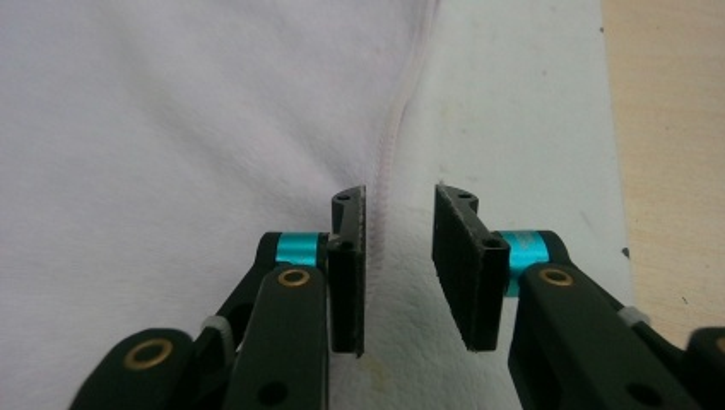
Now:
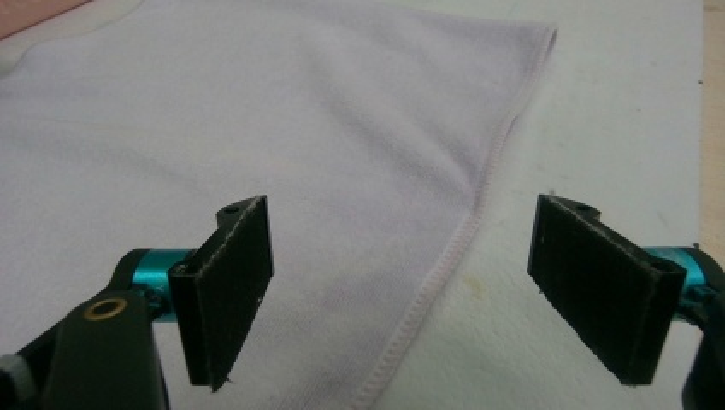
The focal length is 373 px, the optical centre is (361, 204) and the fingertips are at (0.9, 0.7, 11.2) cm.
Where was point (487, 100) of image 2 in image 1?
[368, 79]
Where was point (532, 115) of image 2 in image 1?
[427, 92]
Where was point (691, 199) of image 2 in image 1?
[613, 187]
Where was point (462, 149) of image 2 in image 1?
[343, 164]
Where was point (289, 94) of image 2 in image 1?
[91, 98]
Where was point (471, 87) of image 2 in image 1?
[346, 62]
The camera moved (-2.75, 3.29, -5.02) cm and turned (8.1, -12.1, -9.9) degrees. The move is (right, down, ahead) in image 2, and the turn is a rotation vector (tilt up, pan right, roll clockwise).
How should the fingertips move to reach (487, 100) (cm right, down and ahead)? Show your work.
In image 1: (368, 79)
Lens distortion: small
Corrected for the turn = (368, 79) rotated by (-8.1, 12.1, 9.9) degrees = (463, 142)
Disparity in y = 142 - 100 = 42 px
Pixels from centre = 142 - 204 = -62 px
Depth = (focal length × move down - pixels from centre × move ahead) / disparity = (373 × 3.29 - (-62) × (-5.02)) / 42 = (1227.17 - 311.24) / 42 = 915.93 / 42 = 21.8 cm
Right of the camera = (x - centre x) × depth / focal length = (487 - 361) × 21.8 / 373 = 7.4 cm
Down from the camera = (y - centre y) × depth / focal length = (100 - 204) × 21.8 / 373 = -6.1 cm
From the fingertips = (right, down, depth) - fingertips = (7.4, -6.1, 21.8) - (0.9, 0.7, 11.2) = (6.5, -6.8, 10.6) cm
Between the fingers? no
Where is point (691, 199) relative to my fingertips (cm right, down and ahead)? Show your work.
In image 1: (613, 187)
Lens distortion: small
Corrected for the turn = (613, 187) rotated by (-8.1, 12.1, 9.9) degrees = (748, 302)
Disparity in y = 302 - 199 = 103 px
Pixels from centre = 302 - 204 = 98 px
Depth = (focal length × move down - pixels from centre × move ahead) / disparity = (373 × 3.29 - 98 × (-5.02)) / 103 = (1227.17 - (-491.96)) / 103 = 1719.13 / 103 = 16.7 cm
Right of the camera = (x - centre x) × depth / focal length = (691 - 361) × 16.7 / 373 = 14.8 cm
Down from the camera = (y - centre y) × depth / focal length = (199 - 204) × 16.7 / 373 = -0.2 cm
From the fingertips = (right, down, depth) - fingertips = (14.8, -0.2, 16.7) - (0.9, 0.7, 11.2) = (13.9, -0.9, 5.5) cm
Between the fingers? no
